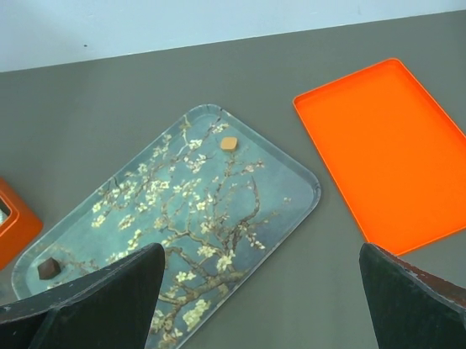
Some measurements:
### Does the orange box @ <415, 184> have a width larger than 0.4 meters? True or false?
False

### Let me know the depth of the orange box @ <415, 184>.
Around 47.6 centimeters.

